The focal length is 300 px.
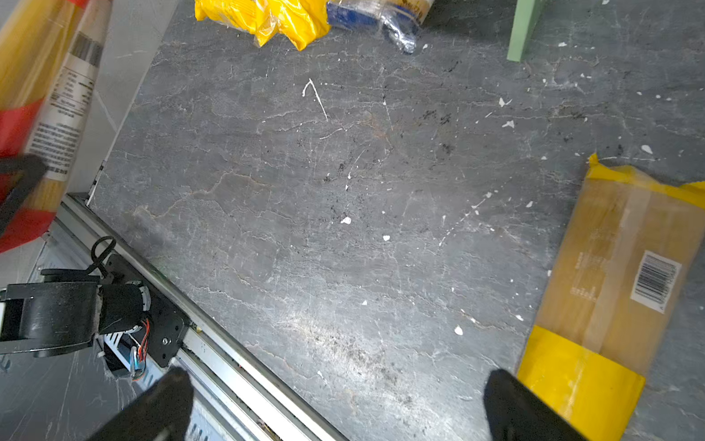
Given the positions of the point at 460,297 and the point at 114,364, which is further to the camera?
the point at 114,364

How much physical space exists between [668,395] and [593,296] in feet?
0.313

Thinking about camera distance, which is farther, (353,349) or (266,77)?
(266,77)

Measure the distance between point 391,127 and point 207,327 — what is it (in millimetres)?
341

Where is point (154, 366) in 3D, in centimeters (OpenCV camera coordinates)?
(-27.8, 19.0, 41.9)

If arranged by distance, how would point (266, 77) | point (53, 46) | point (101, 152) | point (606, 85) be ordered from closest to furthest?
point (53, 46), point (606, 85), point (266, 77), point (101, 152)

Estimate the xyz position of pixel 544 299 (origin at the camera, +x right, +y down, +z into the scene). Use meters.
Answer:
(0.167, 0.064, 0.272)

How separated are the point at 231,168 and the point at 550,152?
1.293 feet

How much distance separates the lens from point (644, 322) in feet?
0.780

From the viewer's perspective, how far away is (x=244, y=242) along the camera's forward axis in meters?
0.405

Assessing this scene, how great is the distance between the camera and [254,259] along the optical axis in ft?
1.299

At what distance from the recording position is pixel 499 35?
0.330m

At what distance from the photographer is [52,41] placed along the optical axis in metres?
0.232

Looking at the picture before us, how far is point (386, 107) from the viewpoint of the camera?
1.191ft

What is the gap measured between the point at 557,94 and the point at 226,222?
1.372ft

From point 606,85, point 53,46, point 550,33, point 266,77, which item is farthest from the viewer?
point 266,77

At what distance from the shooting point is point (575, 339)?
0.799 feet

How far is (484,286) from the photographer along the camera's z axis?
0.301 m

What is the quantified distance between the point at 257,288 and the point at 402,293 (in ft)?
0.614

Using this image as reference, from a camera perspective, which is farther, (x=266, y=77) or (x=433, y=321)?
(x=266, y=77)

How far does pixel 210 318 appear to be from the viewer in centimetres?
40.8

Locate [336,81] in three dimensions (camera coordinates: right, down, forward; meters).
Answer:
(-0.023, -0.172, 0.392)

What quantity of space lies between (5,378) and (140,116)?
19.92 inches
